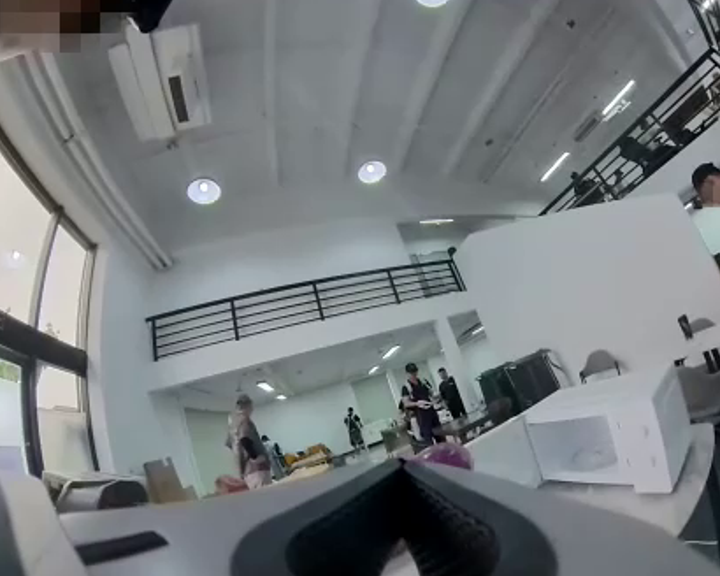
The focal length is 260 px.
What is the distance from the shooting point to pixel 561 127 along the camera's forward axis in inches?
206.57

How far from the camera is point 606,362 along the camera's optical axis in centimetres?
238.7

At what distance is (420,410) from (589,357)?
246.6 centimetres

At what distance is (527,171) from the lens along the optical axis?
6.716 m

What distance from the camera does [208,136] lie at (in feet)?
14.532

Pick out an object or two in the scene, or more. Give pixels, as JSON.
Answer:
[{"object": "microwave", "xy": [608, 431]}]

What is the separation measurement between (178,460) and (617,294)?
7.466 metres

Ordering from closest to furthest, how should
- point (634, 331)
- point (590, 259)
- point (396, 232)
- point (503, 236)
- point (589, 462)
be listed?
point (589, 462) → point (634, 331) → point (590, 259) → point (503, 236) → point (396, 232)

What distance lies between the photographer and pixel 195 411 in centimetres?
560.2

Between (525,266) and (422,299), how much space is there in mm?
2111

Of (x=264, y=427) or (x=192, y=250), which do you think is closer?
(x=192, y=250)

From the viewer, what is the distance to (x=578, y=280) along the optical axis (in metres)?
2.872

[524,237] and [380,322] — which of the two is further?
[380,322]

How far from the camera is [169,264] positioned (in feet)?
16.435

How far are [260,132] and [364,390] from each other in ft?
23.404

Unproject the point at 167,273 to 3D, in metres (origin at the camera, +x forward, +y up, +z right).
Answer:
(5.018, 0.413, -3.892)

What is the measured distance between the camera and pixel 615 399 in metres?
0.414

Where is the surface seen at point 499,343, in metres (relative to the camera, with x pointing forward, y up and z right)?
(4.567, -1.016, 2.676)
